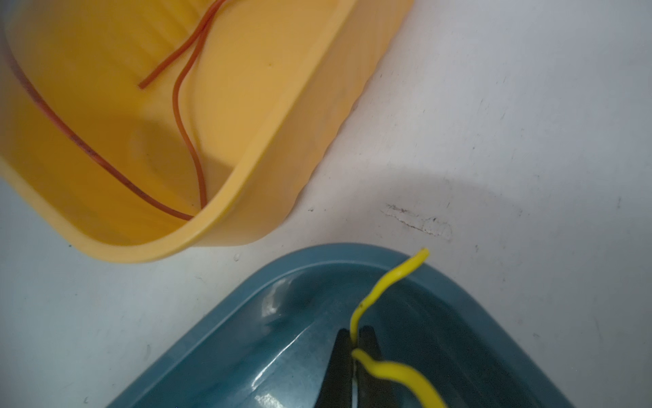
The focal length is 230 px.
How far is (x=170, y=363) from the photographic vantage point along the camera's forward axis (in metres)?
0.082

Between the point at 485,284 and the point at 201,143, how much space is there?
0.626 feet

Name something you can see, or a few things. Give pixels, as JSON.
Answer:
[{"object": "yellow cable", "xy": [391, 279]}]

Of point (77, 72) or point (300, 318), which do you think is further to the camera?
point (77, 72)

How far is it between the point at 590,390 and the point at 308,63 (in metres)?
0.168

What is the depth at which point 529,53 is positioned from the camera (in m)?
0.142

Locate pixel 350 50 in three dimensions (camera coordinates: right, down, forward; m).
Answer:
(0.002, -0.063, 0.094)

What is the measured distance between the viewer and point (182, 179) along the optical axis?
14.8 centimetres

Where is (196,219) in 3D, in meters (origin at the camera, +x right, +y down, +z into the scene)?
(-0.045, 0.002, 0.068)

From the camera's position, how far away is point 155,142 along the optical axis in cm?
16.0

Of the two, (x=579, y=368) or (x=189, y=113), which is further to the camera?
(x=189, y=113)

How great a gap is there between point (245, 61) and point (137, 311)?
0.574 ft

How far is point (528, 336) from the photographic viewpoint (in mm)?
107

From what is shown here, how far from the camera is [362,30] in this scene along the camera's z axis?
3.80 inches

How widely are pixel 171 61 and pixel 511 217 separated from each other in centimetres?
25.6

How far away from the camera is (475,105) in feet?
0.456

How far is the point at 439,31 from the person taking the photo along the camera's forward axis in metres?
0.155

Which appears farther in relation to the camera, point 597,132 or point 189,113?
point 189,113
